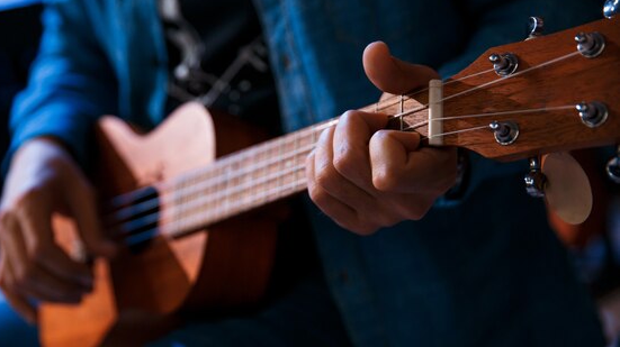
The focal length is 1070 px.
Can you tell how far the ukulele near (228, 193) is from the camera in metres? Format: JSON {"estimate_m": 0.755}
